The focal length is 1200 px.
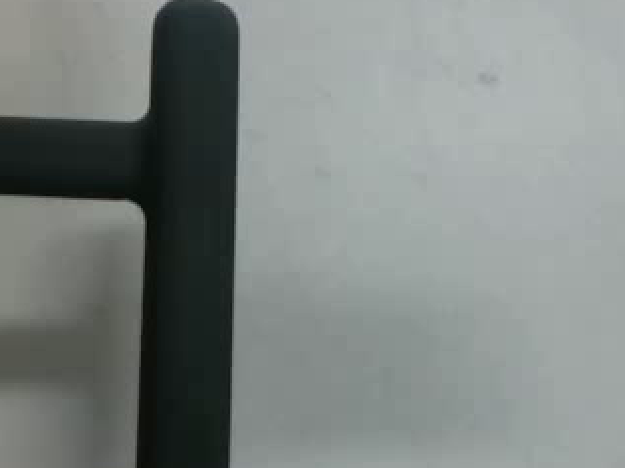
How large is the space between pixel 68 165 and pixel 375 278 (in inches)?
4.16

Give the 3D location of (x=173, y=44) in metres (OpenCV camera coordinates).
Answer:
(-0.022, -0.029, 0.187)

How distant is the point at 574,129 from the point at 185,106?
131 millimetres

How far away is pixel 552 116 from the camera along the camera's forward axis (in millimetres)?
288

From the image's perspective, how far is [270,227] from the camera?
27.4cm

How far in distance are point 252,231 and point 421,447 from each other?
0.201 feet

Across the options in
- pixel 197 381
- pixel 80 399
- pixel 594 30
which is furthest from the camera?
pixel 594 30

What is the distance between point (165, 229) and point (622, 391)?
136mm

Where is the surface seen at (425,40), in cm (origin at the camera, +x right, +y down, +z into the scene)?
(2.6, -4.5, 28.9)

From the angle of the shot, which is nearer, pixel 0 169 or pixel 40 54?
pixel 0 169

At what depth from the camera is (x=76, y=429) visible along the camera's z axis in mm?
258

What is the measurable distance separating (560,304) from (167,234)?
126 mm

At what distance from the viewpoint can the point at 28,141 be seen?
183mm

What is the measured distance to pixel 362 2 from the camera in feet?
0.949

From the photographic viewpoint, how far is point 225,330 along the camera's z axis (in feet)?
0.584

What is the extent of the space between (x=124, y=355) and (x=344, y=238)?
5.7 centimetres

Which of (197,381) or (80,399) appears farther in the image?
(80,399)

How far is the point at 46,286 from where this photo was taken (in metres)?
0.264

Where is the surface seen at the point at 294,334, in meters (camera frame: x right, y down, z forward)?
(-0.004, 0.022, 0.269)

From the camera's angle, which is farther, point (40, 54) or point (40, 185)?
point (40, 54)

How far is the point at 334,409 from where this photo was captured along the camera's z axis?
0.266 m

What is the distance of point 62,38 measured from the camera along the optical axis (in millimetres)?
278

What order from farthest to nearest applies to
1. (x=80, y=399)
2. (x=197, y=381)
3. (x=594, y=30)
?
(x=594, y=30) → (x=80, y=399) → (x=197, y=381)
